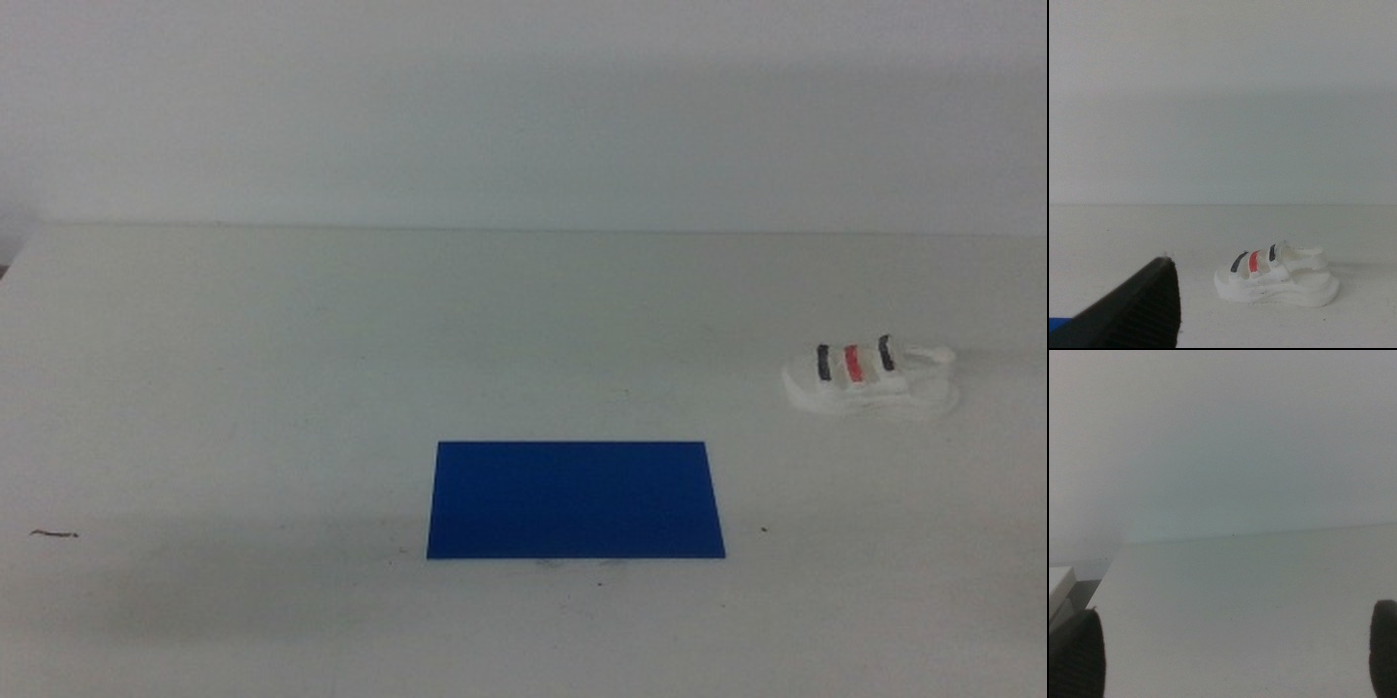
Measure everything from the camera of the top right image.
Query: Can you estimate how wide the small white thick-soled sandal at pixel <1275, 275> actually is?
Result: 2.3 inches
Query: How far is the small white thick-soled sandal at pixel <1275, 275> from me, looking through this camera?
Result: 17.0 inches
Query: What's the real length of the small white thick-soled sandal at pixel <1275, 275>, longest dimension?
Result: 4.9 inches
